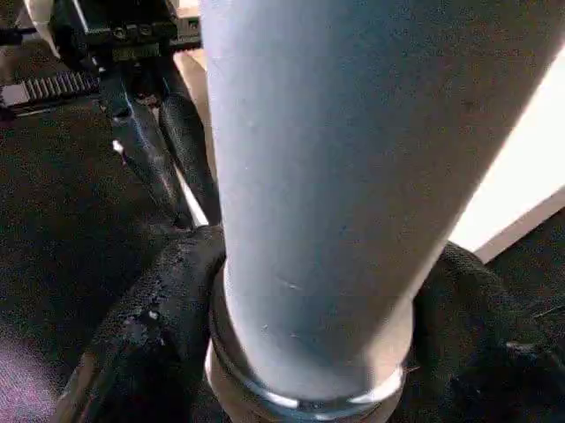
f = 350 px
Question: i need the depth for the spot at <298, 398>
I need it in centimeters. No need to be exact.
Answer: 8 cm

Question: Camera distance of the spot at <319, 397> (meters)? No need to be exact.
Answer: 0.08 m

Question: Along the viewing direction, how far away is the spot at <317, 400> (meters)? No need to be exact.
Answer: 0.08 m

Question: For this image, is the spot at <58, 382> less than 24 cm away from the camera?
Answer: yes

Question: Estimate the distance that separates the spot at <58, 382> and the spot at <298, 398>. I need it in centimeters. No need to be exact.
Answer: 9 cm

